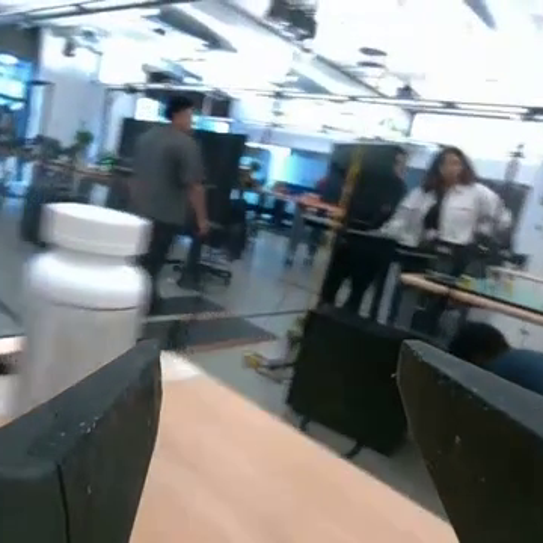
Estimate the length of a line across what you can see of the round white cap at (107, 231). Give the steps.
Real span: about 5.6 cm
Endpoints: (44, 221), (147, 238)
Span in pixels = sqrt((147 - 44)^2 + (238 - 221)^2) = 104 px
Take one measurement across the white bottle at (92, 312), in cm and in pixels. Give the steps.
Real span: about 6.1 cm
Endpoints: (25, 307), (142, 317)
Span in pixels = sqrt((142 - 25)^2 + (317 - 307)^2) = 117 px
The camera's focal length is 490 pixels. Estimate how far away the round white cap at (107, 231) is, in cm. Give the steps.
Distance from the camera = focal length * real span / span in pixels = 490 * 5.6 / 104 = 26.4 cm
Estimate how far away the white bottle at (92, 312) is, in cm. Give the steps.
Distance from the camera = focal length * real span / span in pixels = 490 * 6.1 / 117 = 25.5 cm
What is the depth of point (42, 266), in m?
0.260
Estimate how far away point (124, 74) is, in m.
4.866
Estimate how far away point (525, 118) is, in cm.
384.0
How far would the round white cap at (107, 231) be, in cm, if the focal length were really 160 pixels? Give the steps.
Distance from the camera = focal length * real span / span in pixels = 160 * 5.6 / 104 = 8.6 cm
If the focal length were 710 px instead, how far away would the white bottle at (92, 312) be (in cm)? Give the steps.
Distance from the camera = focal length * real span / span in pixels = 710 * 6.1 / 117 = 37.0 cm
